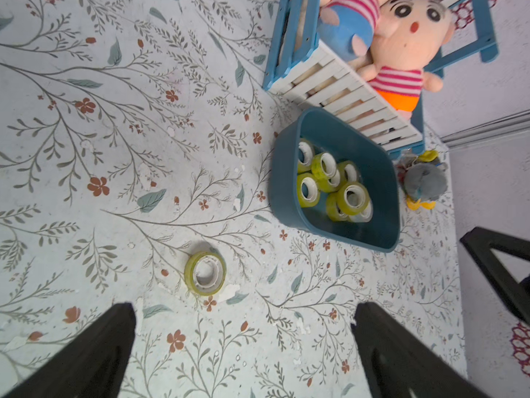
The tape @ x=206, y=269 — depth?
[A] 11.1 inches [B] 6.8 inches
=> A
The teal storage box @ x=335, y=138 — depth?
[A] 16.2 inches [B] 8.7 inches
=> A
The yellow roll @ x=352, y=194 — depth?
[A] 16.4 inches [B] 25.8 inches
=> A
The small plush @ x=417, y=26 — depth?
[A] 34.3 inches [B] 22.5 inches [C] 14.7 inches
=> C
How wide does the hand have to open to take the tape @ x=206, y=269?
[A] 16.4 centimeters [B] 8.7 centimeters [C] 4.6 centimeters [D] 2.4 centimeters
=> C
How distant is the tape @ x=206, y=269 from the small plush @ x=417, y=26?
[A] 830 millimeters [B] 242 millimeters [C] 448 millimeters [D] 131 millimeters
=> C
